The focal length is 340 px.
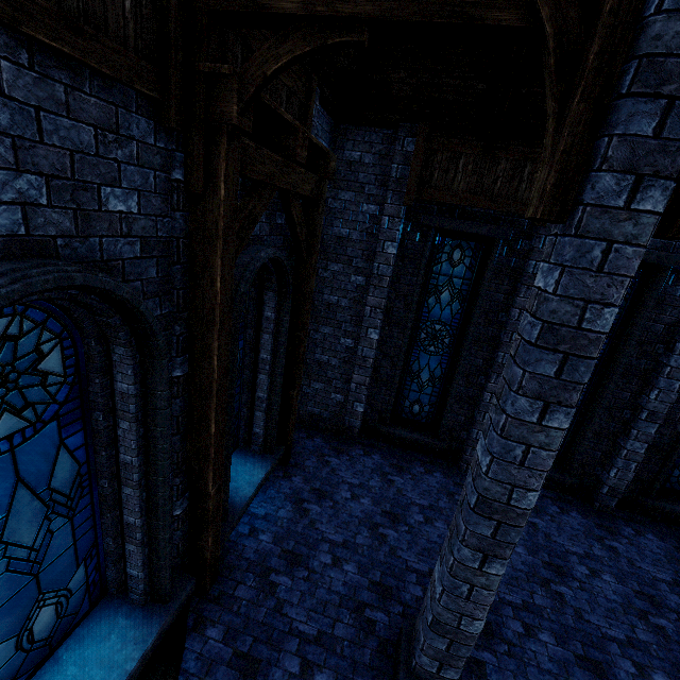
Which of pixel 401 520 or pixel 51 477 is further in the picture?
pixel 401 520

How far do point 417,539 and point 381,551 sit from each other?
0.78 metres

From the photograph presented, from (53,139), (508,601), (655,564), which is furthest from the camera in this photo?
(655,564)

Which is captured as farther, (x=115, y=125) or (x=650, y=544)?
(x=650, y=544)

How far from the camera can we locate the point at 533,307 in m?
2.69

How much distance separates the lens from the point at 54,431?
9.57ft

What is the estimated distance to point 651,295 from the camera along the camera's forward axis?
6.48 meters

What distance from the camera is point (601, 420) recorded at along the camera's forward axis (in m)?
7.43

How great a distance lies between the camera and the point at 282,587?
510 cm

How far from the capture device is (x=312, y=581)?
207 inches

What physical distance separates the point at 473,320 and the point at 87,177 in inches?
271

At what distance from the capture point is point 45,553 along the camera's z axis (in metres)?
3.09

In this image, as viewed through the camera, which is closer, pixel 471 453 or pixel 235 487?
pixel 235 487

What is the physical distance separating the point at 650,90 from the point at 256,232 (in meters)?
4.04

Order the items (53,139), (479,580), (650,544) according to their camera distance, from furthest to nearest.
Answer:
(650,544)
(479,580)
(53,139)

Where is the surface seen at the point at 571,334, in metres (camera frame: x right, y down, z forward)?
(1.69, -0.04, 2.49)

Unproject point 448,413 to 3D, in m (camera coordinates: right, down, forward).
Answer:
(2.61, 1.77, 8.14)

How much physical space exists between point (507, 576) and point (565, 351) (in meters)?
5.33

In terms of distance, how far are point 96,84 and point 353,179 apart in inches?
214

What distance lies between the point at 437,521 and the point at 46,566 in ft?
19.9

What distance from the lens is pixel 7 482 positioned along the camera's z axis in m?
2.64

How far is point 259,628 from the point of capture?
4555 mm

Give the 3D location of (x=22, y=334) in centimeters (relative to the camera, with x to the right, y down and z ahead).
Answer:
(-233, -4, 250)
